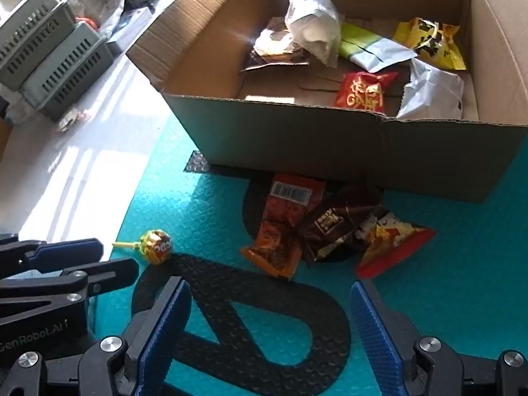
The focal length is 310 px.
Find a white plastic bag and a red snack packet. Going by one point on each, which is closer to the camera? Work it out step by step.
White plastic bag: pixel (314, 21), depth ≈ 23.6 cm
Red snack packet: pixel (275, 252), depth ≈ 20.3 cm
Compare the depths: 20.3 < 23.6
Answer: red snack packet
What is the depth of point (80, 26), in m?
0.989
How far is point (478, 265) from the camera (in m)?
0.167
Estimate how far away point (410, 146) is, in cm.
15.3
